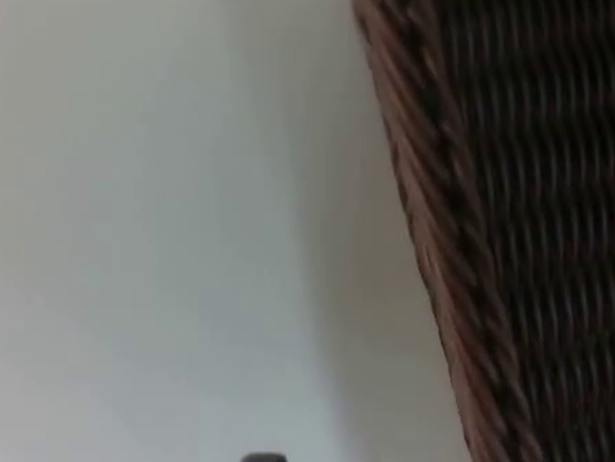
Range to the surface at x=127, y=171?
9.8 inches
What's the distance to the surface at x=132, y=72 from the camera position?
9.9 inches
the depth at the surface at x=12, y=277?
9.3 inches
